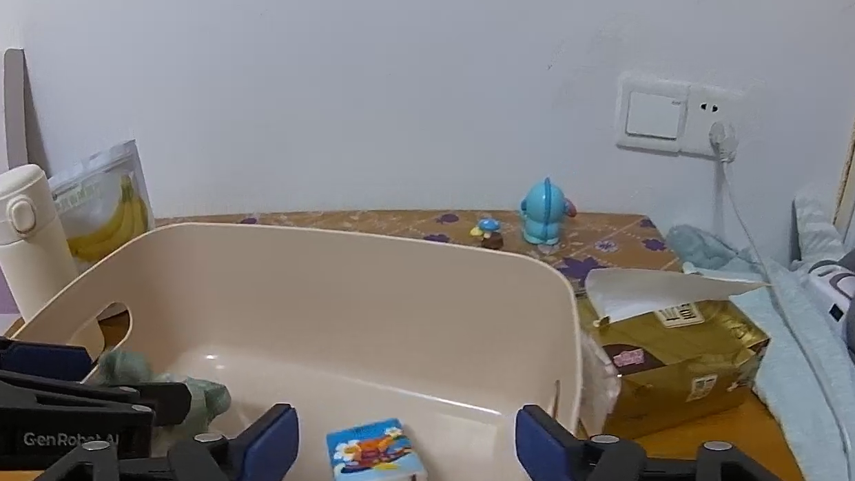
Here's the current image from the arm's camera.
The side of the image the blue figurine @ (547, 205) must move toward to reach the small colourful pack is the left.
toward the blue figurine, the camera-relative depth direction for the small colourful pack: farther
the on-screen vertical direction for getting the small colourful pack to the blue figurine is up
